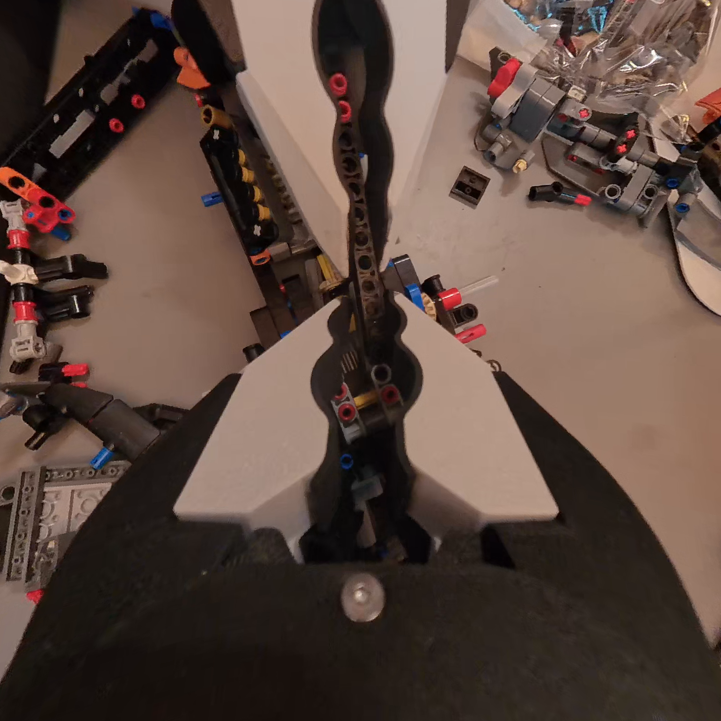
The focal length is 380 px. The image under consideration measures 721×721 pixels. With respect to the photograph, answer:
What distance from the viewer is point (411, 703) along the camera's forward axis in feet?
0.14

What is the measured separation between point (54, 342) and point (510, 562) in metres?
0.19

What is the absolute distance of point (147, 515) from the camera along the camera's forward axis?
6.5cm

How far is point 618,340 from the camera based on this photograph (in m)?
0.19

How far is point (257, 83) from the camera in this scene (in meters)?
0.09

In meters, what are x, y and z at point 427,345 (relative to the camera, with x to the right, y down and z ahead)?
(0.019, -0.005, 0.104)

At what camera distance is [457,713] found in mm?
43

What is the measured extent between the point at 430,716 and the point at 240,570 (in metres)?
0.03

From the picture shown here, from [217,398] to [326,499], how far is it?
0.03m

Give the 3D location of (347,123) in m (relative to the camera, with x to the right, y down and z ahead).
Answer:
(-0.005, -0.085, 0.129)

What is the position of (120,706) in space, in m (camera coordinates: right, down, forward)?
(-0.026, 0.037, 0.044)

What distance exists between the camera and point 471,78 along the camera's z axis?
20.5 cm

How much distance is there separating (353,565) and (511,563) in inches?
0.97

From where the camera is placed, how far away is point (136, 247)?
17.5cm

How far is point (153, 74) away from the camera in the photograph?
179 millimetres

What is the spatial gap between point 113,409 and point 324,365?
104 millimetres

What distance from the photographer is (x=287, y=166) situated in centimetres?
10.7

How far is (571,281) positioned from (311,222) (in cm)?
14.3
